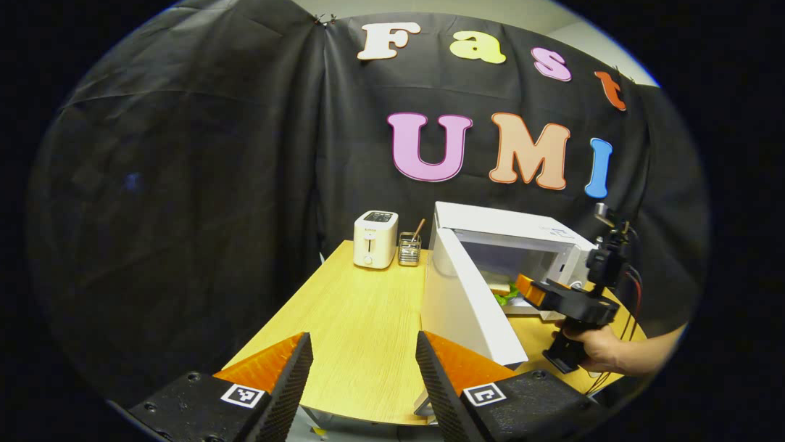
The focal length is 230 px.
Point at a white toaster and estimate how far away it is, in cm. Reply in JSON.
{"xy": [375, 225], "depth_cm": 66.8}
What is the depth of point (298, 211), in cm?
85.4
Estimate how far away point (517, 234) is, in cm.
39.6
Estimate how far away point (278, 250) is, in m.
0.747
